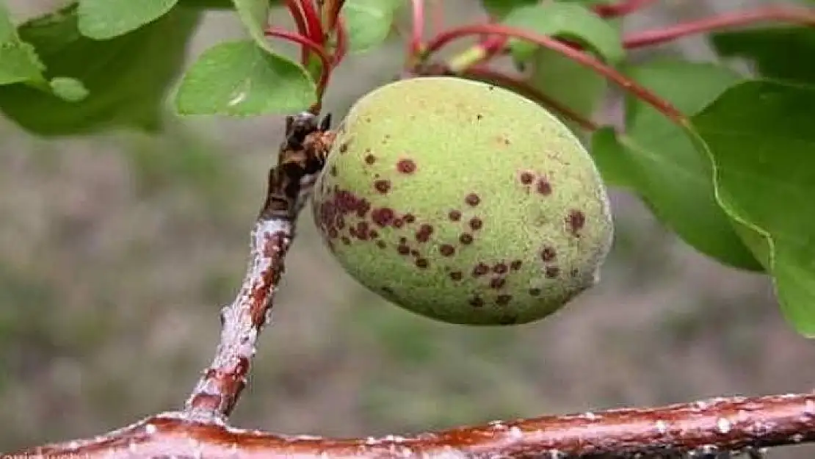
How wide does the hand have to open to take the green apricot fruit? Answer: 0.028 m
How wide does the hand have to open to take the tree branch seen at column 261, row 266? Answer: 0.004 m
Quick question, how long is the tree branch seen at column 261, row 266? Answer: 0.040 m
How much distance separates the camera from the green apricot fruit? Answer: 0.223 m
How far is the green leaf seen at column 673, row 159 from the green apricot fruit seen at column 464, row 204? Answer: 0.056 m
